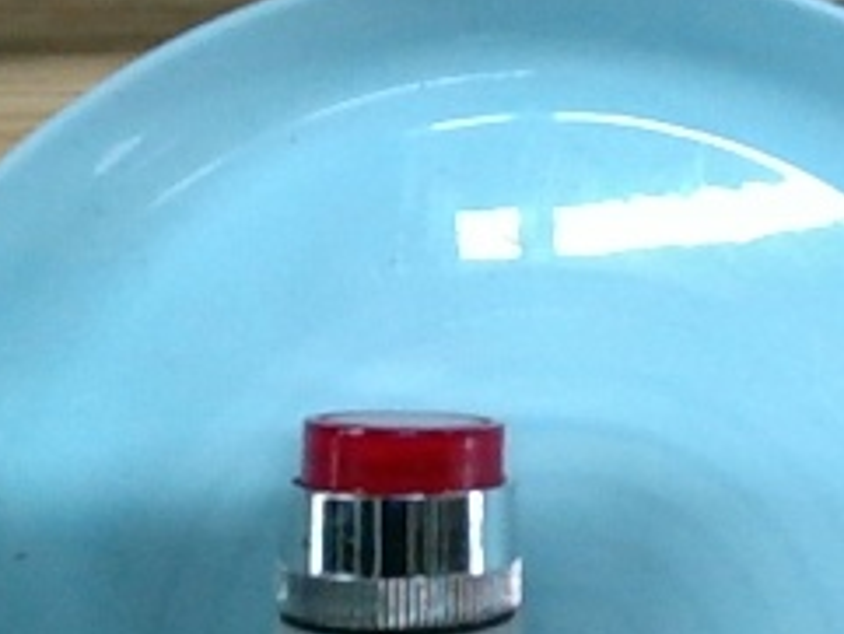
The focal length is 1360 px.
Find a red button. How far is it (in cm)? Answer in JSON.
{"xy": [351, 453], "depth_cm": 15.3}
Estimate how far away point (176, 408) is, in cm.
17.0
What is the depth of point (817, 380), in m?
0.174
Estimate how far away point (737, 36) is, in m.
0.167
